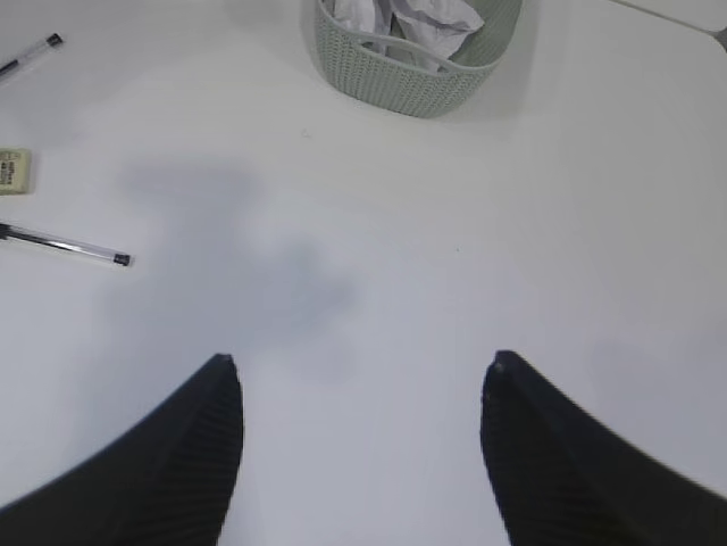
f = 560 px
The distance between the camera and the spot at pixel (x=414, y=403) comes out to 15.9 inches.
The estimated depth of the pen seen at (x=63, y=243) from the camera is 15.6 inches.
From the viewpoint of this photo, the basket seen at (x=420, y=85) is 16.7 inches away.
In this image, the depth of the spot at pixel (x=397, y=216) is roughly 17.8 inches.
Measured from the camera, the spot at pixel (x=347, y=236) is 17.3 inches away.
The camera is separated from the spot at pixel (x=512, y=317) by 17.3 inches.
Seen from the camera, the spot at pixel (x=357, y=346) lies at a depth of 16.2 inches.
